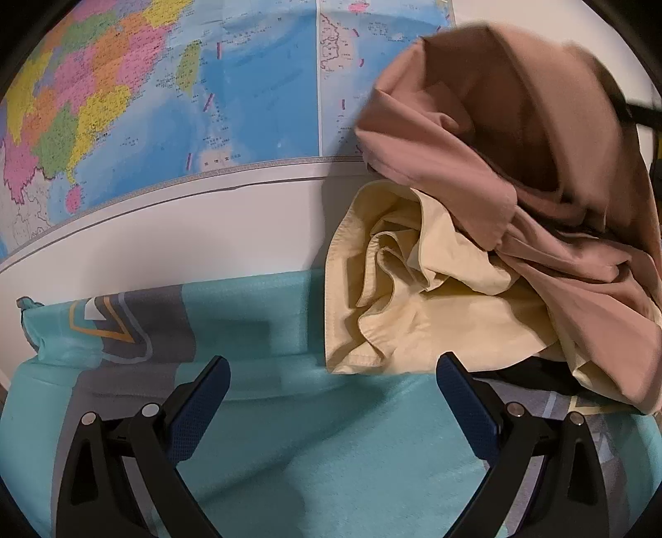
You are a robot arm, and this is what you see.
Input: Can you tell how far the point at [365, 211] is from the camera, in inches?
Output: 7.1 in
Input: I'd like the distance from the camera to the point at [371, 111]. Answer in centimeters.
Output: 13.7 cm
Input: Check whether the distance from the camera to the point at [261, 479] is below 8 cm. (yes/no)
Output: No
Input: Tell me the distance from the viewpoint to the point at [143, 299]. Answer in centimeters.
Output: 22.4 cm
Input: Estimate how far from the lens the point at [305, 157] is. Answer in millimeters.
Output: 184 mm
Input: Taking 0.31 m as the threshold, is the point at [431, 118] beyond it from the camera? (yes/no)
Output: No
